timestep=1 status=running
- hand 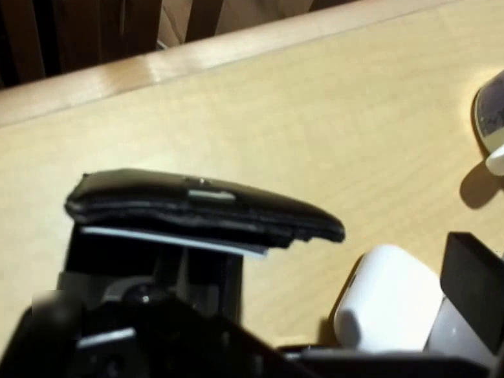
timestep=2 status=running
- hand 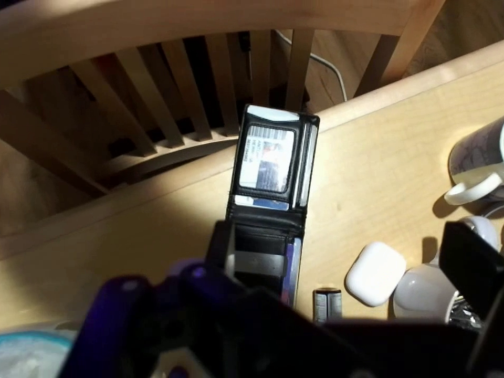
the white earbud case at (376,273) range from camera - 0.382 m
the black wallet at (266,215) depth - 0.385 m
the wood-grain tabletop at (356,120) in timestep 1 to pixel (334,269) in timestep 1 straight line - 0.093 m
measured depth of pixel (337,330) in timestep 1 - 0.239 m
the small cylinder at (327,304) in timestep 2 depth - 0.369 m
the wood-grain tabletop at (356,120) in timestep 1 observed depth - 0.291 m
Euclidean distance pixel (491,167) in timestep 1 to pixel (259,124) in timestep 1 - 0.139 m
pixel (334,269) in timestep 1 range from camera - 0.256 m
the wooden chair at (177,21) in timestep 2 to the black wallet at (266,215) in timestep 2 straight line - 0.199 m
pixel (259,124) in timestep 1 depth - 0.267 m
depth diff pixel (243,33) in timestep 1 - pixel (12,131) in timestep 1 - 0.062 m
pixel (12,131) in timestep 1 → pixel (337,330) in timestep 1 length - 0.186 m
